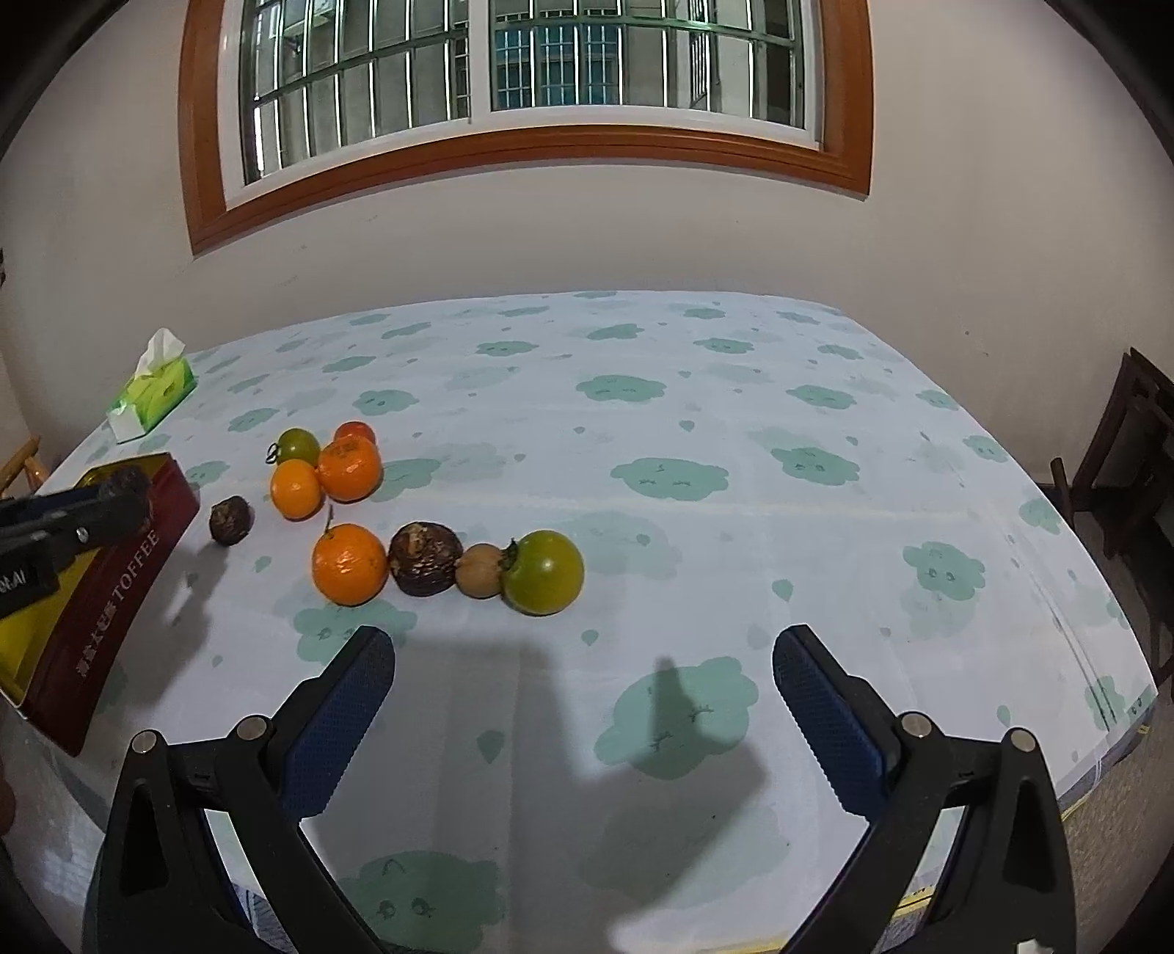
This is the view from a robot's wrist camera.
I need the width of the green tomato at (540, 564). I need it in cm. The green tomato at (540, 564) is roughly 3.4 centimetres across.
